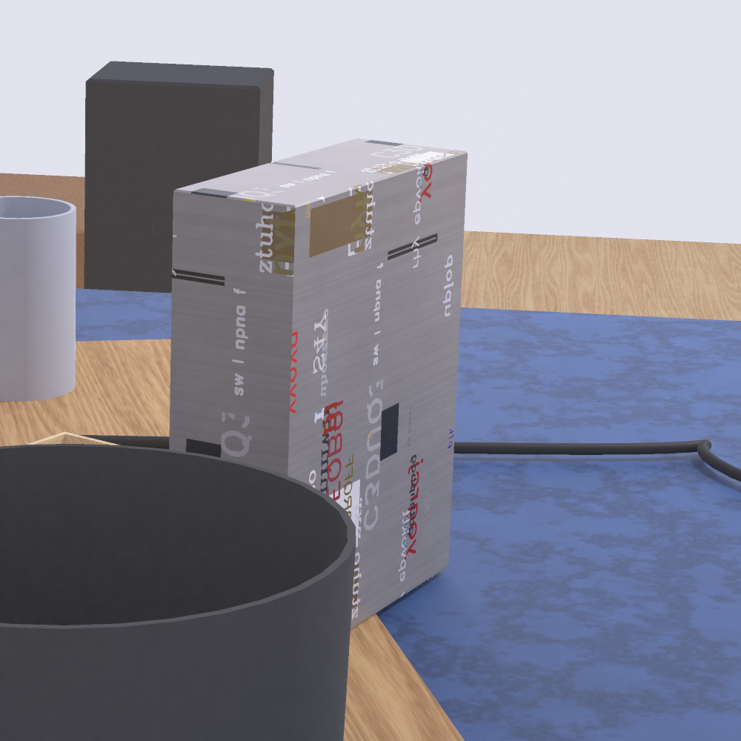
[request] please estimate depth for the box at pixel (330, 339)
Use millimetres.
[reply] Roughly 1034 millimetres
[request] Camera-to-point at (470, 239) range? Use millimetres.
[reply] Roughly 5693 millimetres
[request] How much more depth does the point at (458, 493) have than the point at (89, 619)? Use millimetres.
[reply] Roughly 333 millimetres
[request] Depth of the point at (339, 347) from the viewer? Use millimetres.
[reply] Roughly 1042 millimetres
